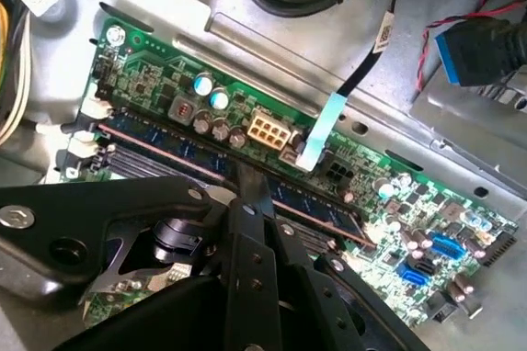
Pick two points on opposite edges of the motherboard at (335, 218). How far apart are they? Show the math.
Actual size ≈ 23.9 cm
Edges: (85, 91), (473, 288)
Size in pixels = √((473 - 85)² + (288 - 91)²) = 435 px
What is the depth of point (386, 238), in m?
0.21
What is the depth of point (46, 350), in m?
0.06
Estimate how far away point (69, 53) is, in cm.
17.1
